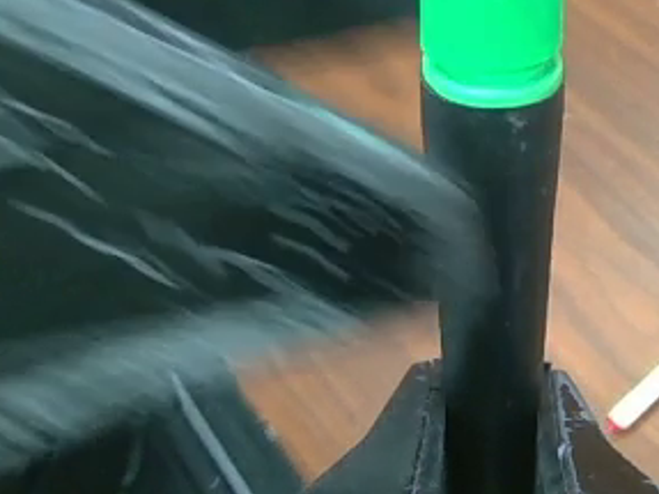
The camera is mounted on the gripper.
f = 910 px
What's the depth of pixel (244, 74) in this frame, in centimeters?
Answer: 6.9 cm, roughly.
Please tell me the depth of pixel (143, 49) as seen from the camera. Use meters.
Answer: Looks like 0.067 m.
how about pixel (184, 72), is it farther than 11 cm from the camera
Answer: no
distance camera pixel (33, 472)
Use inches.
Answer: 17.6 in, roughly.
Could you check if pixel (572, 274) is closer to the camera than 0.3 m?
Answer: no
